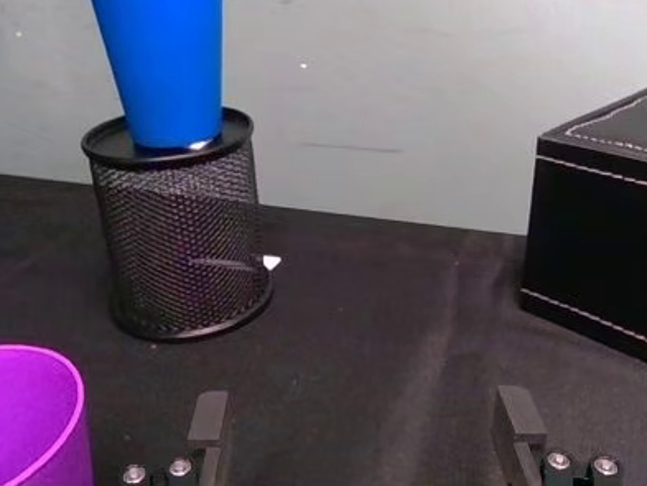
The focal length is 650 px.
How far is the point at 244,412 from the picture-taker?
0.919ft

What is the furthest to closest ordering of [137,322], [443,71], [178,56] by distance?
1. [443,71]
2. [137,322]
3. [178,56]

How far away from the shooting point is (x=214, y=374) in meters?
0.303

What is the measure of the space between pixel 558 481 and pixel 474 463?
11.6 cm

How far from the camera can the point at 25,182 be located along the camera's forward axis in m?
0.537

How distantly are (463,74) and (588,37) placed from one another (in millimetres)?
121

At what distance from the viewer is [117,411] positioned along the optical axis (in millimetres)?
284

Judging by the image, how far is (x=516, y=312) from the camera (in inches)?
13.42

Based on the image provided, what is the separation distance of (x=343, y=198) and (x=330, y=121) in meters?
0.096

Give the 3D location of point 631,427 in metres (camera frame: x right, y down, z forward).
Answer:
(0.123, 0.074, 0.265)

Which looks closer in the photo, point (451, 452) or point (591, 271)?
point (451, 452)

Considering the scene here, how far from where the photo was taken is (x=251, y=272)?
0.338 meters

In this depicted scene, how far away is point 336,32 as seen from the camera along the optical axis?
67.4cm

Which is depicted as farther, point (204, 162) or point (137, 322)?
point (137, 322)

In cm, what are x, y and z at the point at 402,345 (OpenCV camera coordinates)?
(3.8, 4.9, 31.9)

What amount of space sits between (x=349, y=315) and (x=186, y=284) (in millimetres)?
86

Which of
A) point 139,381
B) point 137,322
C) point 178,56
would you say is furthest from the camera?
point 137,322

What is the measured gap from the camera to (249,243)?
1.087 feet

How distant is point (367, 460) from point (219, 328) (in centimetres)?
10.9

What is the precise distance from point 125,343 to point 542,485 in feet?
0.773

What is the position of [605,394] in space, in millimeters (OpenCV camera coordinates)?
(120, 65, 282)

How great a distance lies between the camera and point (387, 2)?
64.0cm

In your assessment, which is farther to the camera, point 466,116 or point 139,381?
point 466,116
